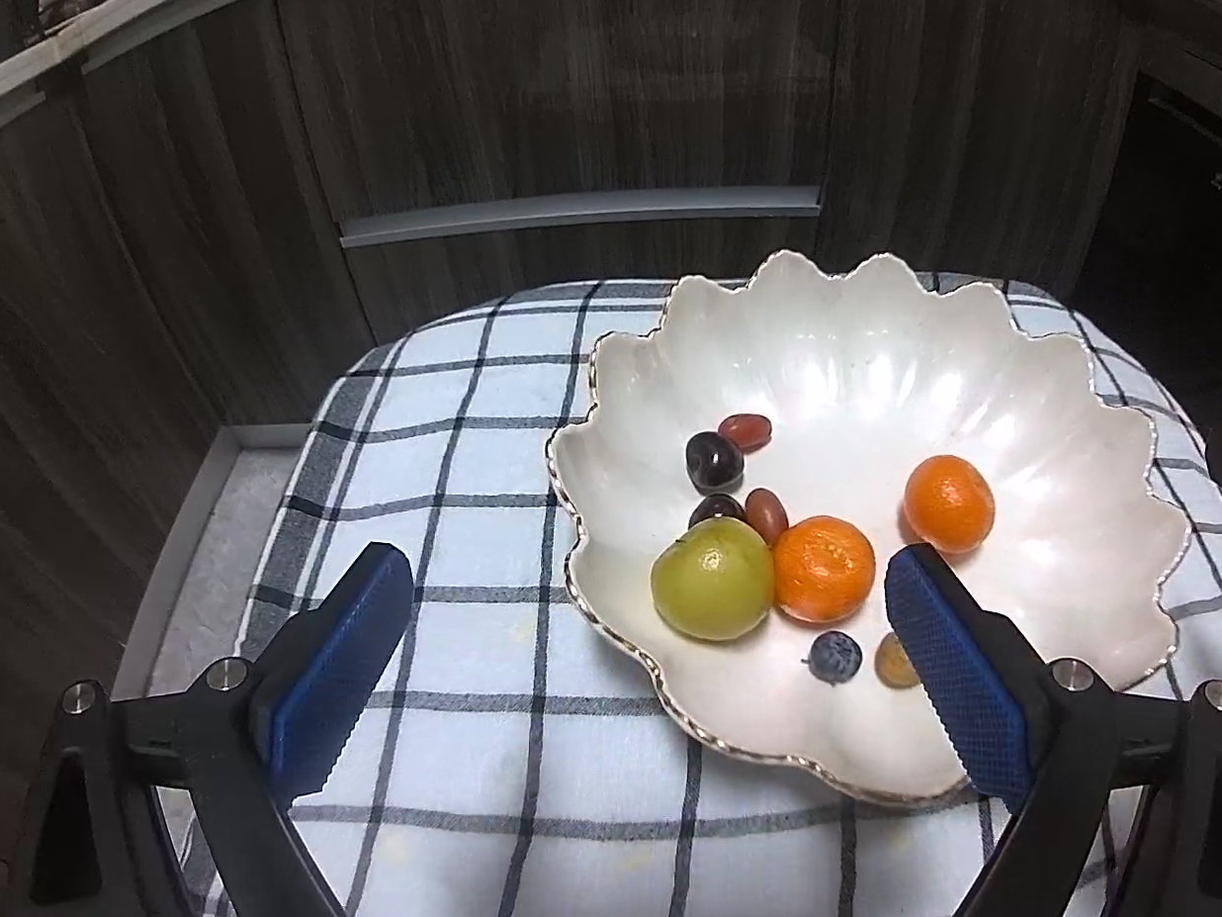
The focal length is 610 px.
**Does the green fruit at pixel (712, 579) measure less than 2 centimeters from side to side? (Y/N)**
N.

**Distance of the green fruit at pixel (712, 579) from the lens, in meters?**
Approximately 0.21 meters.

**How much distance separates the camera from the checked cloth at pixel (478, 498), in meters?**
Approximately 0.30 meters.

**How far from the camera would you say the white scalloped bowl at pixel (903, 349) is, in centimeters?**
Approximately 33 centimeters.

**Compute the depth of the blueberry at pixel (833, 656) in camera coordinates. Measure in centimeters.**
Approximately 21 centimeters.

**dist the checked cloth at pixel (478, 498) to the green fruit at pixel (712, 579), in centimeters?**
Approximately 14 centimeters.

